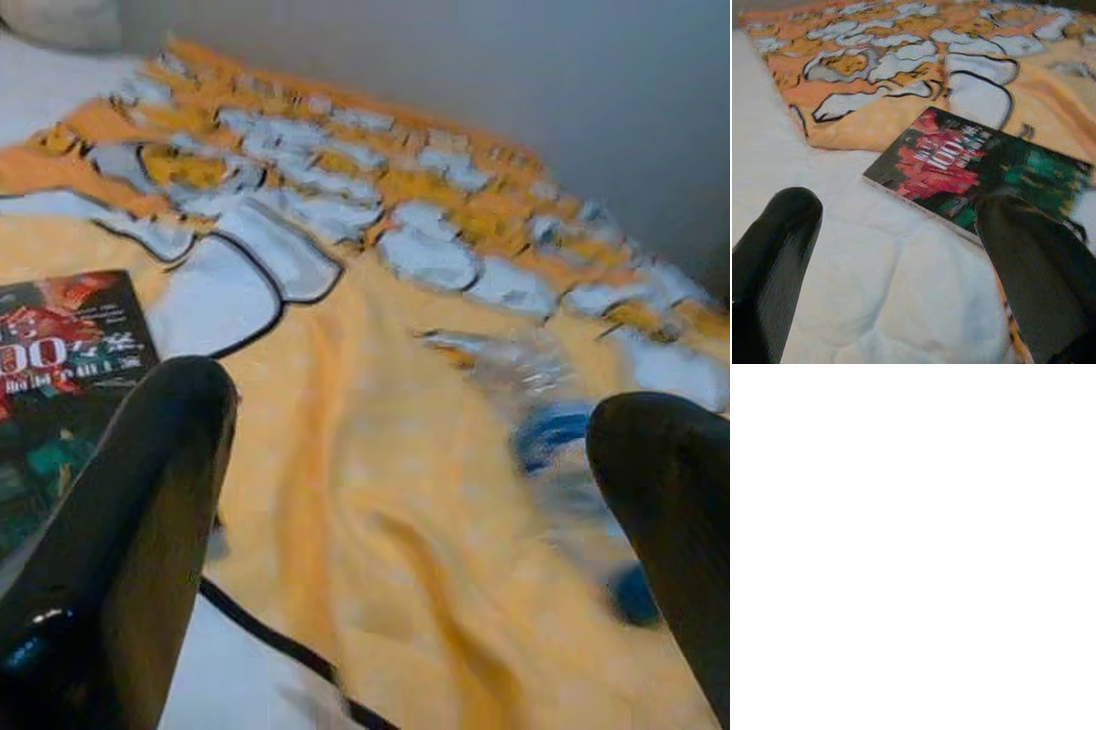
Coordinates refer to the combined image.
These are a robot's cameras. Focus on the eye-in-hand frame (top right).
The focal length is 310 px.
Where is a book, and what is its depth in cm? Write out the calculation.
Position in the image: (972, 168)
Edges: (890, 147), (1068, 212)
Apparent span = √((1068 - 890)² + (212 - 147)²) = 189 px
True span ≈ 19.8 cm
Distance from the camera = focal length × true span / apparent span = 310 × 19.8 / 189 = 32.5 cm
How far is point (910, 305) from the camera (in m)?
0.255
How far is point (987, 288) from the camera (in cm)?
26.0
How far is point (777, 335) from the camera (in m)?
0.073
